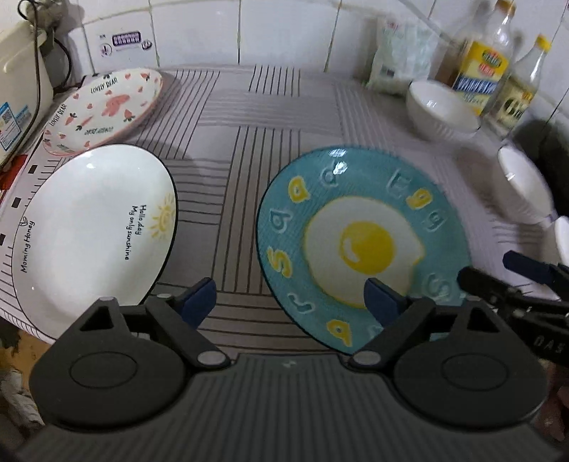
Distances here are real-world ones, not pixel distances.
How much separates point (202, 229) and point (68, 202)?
165mm

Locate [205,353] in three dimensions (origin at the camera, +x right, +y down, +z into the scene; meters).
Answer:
(-0.022, 0.035, 0.062)

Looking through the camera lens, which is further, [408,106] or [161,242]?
[408,106]

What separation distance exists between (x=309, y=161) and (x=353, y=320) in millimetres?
147

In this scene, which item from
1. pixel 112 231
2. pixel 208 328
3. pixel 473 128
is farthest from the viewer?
pixel 473 128

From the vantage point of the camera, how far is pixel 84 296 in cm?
18.0

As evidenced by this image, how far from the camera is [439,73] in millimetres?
384

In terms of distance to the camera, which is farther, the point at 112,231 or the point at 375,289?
the point at 112,231

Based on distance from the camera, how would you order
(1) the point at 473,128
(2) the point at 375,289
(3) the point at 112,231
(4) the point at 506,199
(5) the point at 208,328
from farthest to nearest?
(1) the point at 473,128, (4) the point at 506,199, (3) the point at 112,231, (5) the point at 208,328, (2) the point at 375,289

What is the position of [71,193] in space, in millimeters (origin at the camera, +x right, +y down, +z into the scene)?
(-236, -29, 218)

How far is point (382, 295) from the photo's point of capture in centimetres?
11.6

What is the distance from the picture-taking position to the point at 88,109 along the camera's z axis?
0.306m

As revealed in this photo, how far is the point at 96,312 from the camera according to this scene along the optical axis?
0.238 ft

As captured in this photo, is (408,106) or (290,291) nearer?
(290,291)

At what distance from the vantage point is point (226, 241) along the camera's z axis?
0.226 meters

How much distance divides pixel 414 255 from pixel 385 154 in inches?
4.27

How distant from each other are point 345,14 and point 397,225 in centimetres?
33.5

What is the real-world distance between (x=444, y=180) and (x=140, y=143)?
0.386 meters

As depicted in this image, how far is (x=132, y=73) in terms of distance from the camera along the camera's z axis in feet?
1.073

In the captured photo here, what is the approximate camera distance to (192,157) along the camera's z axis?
0.898 ft

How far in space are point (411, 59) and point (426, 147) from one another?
14.6cm

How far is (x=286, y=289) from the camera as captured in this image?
0.186 metres

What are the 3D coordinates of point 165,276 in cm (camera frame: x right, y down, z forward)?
(-10.2, 4.7, 20.2)
